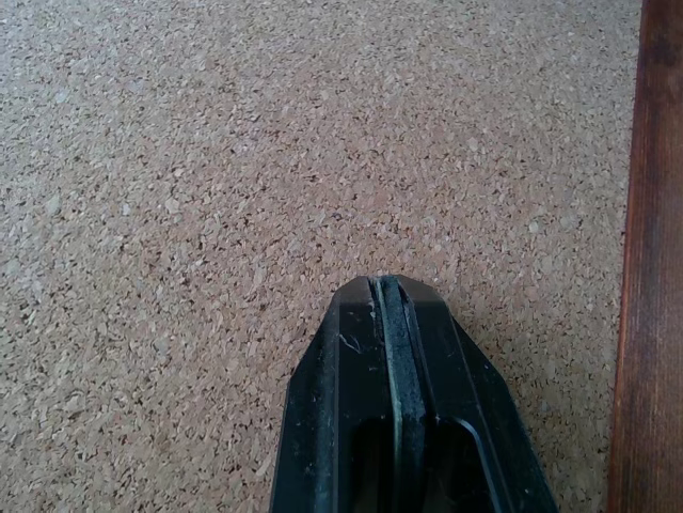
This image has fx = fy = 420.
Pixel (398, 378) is 32 millimetres above the tabletop.
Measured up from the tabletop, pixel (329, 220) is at 0 millimetres.
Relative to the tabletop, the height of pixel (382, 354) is 31 millimetres.
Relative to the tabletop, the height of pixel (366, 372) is 33 millimetres.
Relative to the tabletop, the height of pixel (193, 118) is 0 millimetres.
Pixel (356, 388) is 34 millimetres above the tabletop.
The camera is 99 millimetres above the tabletop.
